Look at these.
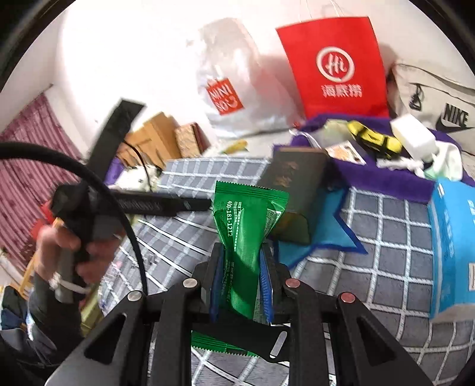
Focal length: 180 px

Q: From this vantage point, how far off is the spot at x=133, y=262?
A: Looks like 281 mm.
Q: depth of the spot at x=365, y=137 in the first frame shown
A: The spot at x=365, y=137 in the first frame shown sits about 241 mm away.
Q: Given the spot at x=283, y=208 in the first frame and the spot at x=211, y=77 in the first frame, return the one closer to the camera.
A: The spot at x=283, y=208 in the first frame sits closer.
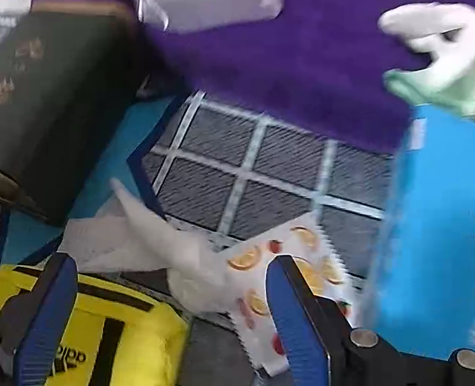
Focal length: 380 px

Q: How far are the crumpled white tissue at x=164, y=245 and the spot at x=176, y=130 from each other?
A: About 82 mm, straight-line.
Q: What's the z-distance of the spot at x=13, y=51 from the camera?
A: Maybe 178 mm.
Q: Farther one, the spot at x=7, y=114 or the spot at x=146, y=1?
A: The spot at x=146, y=1 is the more distant one.
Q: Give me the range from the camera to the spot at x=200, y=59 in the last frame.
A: Looks like 210 mm.
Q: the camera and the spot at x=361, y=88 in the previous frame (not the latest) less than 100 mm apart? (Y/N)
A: N
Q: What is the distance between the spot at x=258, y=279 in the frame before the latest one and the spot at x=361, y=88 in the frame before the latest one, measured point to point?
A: ~428 mm
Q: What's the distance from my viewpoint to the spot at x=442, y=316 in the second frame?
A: 118 mm, roughly.
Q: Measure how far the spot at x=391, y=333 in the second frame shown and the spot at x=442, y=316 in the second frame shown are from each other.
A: Estimated: 20 mm.
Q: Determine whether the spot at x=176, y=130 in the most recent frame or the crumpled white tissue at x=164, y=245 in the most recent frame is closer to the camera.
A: Looks like the crumpled white tissue at x=164, y=245 in the most recent frame.
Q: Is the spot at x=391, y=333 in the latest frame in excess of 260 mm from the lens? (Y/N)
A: N
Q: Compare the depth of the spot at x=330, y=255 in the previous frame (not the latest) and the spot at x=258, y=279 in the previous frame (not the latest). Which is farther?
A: The spot at x=330, y=255 in the previous frame (not the latest).
